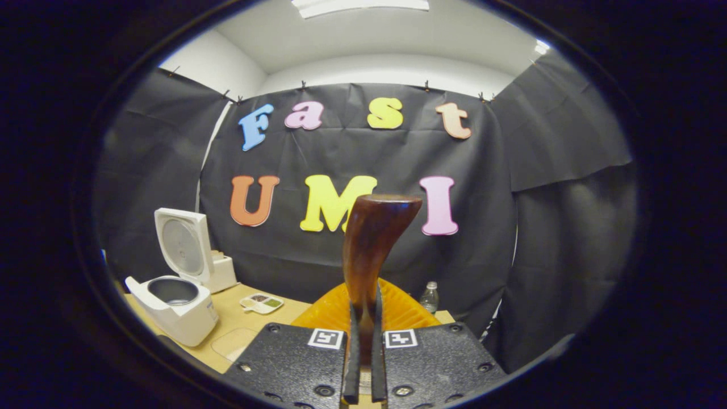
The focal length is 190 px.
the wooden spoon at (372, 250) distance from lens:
0.08 meters.
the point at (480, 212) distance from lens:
0.76 meters.
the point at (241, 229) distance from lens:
0.78 meters.
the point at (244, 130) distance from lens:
0.86 meters.
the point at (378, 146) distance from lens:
0.88 meters.
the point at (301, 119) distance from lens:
0.92 meters.
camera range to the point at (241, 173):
0.83 meters.
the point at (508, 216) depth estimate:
0.72 meters.
